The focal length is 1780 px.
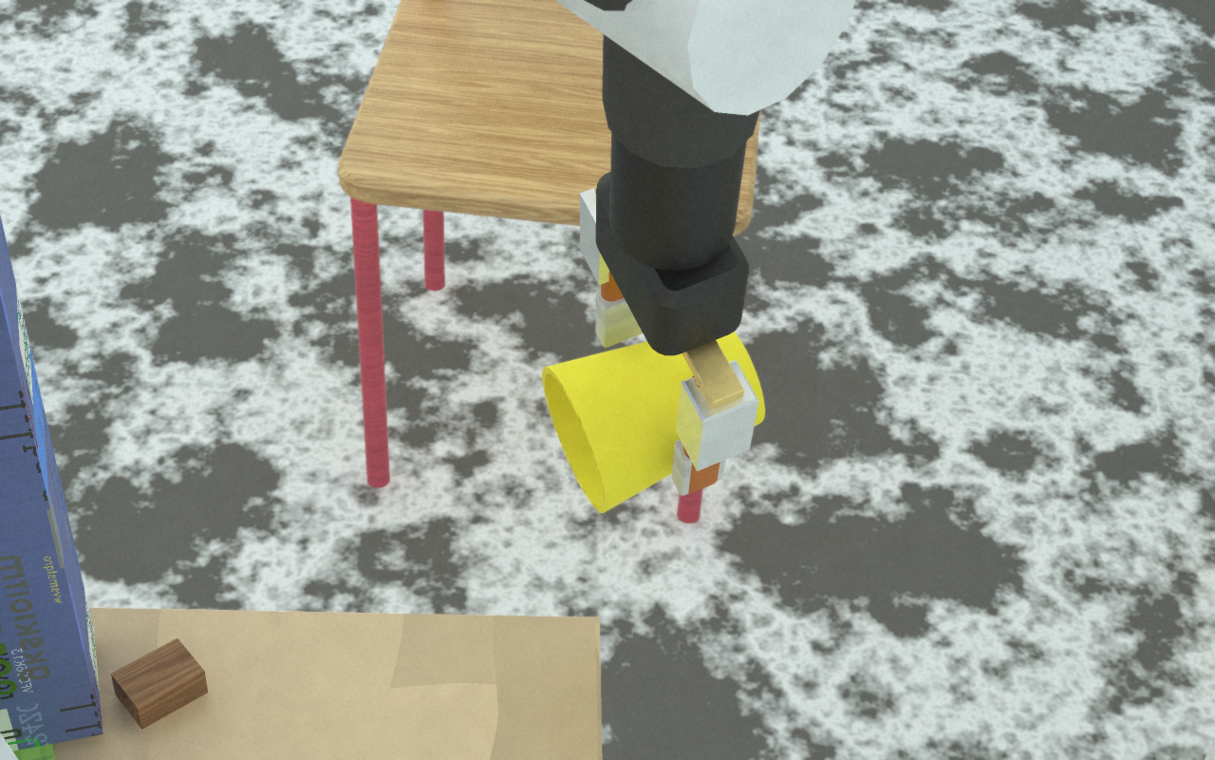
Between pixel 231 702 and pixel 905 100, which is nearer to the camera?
pixel 231 702

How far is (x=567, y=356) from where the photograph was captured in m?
2.359

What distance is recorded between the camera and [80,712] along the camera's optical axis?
73.6 centimetres

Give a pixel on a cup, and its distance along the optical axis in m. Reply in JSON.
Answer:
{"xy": [625, 415], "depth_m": 0.722}

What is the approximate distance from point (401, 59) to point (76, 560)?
1352mm

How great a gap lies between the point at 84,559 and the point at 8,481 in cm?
147.8

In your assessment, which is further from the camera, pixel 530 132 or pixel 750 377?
pixel 530 132

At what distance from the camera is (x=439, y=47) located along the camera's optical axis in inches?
80.69

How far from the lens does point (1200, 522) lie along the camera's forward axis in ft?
7.187

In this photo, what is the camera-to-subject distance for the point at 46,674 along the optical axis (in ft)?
2.346

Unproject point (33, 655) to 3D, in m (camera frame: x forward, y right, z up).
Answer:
(0.706, -0.227, -0.109)

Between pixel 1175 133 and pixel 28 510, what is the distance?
2475 mm

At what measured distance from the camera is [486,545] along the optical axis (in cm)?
210.4

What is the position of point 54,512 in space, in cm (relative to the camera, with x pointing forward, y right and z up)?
(67.4, -20.9, -5.0)

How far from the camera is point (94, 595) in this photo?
201.9cm

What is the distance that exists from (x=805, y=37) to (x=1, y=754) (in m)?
0.362

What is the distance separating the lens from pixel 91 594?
2020 millimetres

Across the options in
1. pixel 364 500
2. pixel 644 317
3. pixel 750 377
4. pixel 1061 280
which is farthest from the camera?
pixel 1061 280
